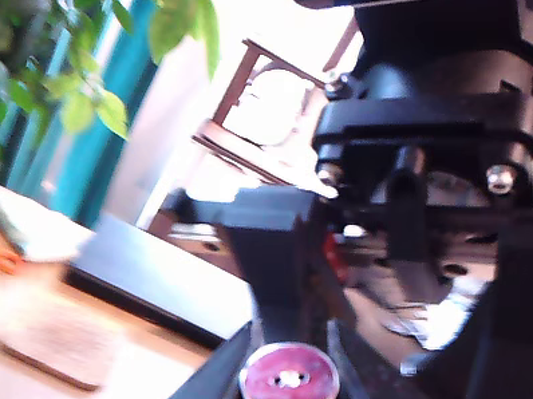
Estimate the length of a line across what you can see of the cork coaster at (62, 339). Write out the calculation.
Real size ~ 9.7 cm
Edge pixels: (13, 315), (112, 362)
Size in pixels = sqrt((112 - 13)**2 + (362 - 315)**2) = 110 px
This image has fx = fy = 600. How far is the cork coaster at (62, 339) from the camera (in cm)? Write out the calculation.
Distance from the camera = focal length * real size / size in pixels = 600 * 9.7 / 110 = 52.9 cm
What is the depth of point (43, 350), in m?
0.523
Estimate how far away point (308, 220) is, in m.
0.176
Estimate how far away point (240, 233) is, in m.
0.181
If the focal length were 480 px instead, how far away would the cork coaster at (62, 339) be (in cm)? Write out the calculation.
Distance from the camera = focal length * real size / size in pixels = 480 * 9.7 / 110 = 42.3 cm
